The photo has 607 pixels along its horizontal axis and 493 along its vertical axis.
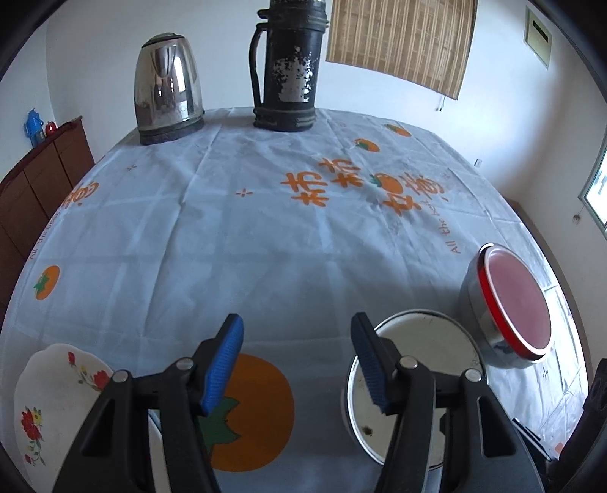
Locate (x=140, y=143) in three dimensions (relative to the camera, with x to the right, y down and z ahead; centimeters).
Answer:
(-35.0, -25.9, 38.3)

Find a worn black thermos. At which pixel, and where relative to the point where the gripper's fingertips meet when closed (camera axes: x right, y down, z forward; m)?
(288,68), offset (-0.014, -0.380, 0.185)

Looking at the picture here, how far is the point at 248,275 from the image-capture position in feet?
0.656

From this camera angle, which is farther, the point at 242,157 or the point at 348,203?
the point at 242,157

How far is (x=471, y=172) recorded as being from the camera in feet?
1.443

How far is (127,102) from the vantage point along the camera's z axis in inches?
46.52

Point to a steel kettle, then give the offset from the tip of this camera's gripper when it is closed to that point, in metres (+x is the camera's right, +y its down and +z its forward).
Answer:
(167, 87), offset (-0.256, -0.375, 0.181)

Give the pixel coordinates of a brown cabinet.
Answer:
[34,182]

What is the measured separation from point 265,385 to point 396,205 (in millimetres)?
266

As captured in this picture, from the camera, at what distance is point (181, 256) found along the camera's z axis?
206mm

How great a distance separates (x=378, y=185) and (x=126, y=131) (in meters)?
2.168

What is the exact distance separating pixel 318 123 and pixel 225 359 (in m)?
0.534

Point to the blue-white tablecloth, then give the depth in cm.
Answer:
[228,247], 21.8 cm

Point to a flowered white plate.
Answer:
(46,394)

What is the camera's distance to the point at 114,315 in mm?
157

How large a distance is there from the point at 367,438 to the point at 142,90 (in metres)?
0.614

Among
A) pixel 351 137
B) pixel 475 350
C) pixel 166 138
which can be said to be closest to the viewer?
pixel 475 350

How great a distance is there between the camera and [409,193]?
1.024 ft

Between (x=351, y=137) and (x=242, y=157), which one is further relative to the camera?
(x=351, y=137)

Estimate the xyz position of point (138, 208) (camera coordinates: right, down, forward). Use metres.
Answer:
(-0.206, -0.066, 0.246)

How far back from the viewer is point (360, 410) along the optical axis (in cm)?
13.5

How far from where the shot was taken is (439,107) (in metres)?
1.373
